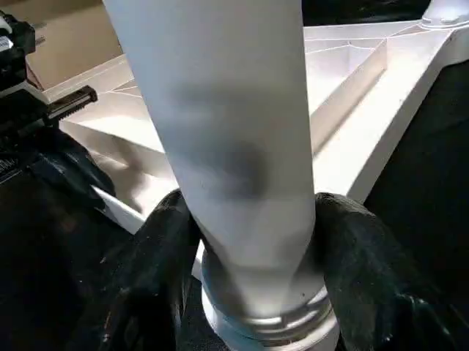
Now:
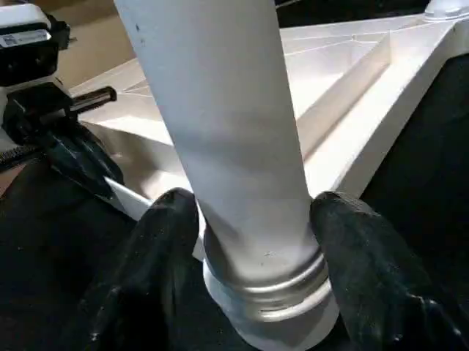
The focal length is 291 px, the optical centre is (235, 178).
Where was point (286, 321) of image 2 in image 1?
out of view
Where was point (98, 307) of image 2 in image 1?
on the gripper
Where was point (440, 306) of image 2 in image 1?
on the gripper
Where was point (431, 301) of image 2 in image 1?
on the gripper
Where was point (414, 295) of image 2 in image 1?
on the gripper
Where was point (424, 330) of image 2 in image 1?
on the gripper
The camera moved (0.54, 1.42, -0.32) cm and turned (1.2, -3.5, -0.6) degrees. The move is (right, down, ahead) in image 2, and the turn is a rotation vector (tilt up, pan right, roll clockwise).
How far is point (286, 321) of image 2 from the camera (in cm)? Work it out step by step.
In image 1: out of view, so can't triangulate
Estimated depth ≈ 10.3 cm
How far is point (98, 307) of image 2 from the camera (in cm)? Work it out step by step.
In image 1: it moves with the camera, so can't triangulate
Estimated depth ≈ 5.9 cm
